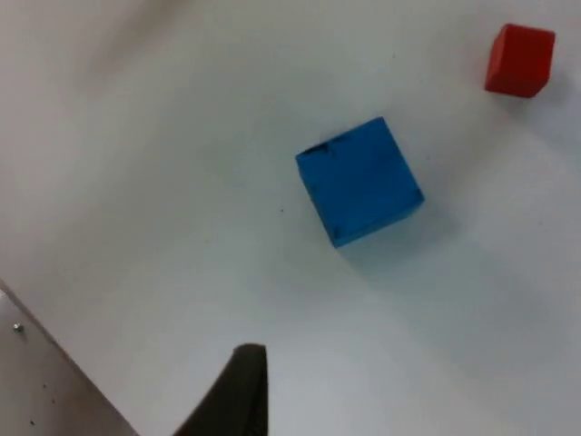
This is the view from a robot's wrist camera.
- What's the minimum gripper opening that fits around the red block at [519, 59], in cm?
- 3.4 centimeters
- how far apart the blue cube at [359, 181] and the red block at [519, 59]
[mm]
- 115 millimeters
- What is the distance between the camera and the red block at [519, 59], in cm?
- 30.1 centimeters
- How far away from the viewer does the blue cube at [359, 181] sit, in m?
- 0.276 meters
